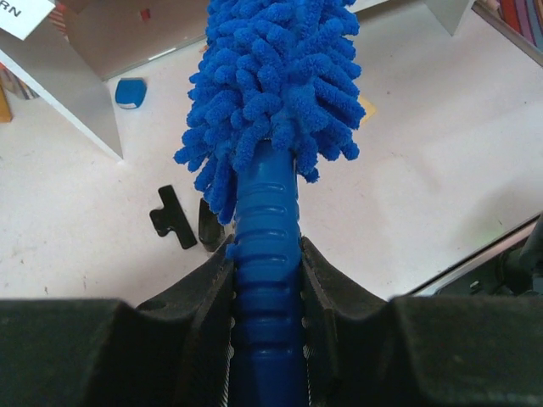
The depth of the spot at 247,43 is 13.8 cm.
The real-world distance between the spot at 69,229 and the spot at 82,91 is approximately 19.7 cm.
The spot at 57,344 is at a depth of 3.1 cm.
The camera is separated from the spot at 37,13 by 25.4 cm.
